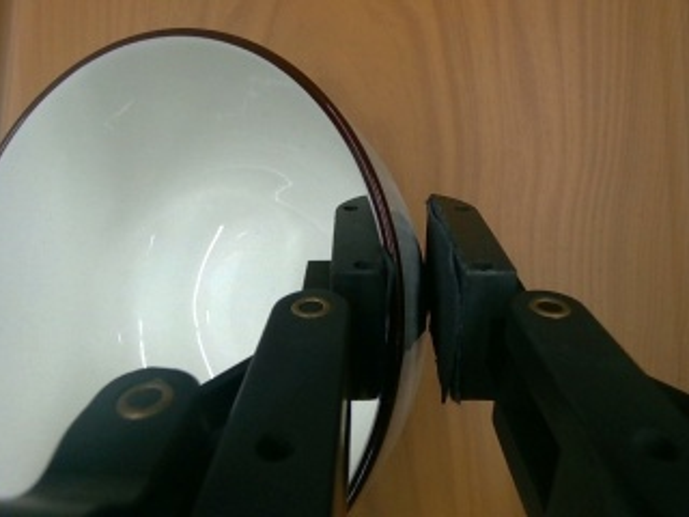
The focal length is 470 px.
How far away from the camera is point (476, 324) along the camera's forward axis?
0.081 metres

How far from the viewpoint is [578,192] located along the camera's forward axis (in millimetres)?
157

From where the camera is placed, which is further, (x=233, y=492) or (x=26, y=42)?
(x=26, y=42)

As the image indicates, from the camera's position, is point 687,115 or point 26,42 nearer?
point 687,115

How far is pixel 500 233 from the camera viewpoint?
158 mm

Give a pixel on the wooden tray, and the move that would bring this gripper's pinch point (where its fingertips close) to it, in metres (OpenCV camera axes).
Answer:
(584, 141), offset (0.073, -0.036, 0.051)

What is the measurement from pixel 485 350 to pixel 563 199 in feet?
0.320

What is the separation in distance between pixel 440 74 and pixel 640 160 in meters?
0.076

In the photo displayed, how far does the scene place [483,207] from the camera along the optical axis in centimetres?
16.0

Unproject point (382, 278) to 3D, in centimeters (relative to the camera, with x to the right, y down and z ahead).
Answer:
(0.7, 0.4, 8.2)

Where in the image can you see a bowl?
(151, 268)

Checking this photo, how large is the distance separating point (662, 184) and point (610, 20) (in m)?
0.062

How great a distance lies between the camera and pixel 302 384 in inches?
2.40

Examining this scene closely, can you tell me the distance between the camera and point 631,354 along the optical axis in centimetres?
14.9

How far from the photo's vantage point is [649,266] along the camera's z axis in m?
0.151

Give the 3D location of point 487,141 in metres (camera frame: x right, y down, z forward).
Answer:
(0.051, -0.041, 0.162)

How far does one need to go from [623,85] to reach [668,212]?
0.047m

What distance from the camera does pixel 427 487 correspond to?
153 mm
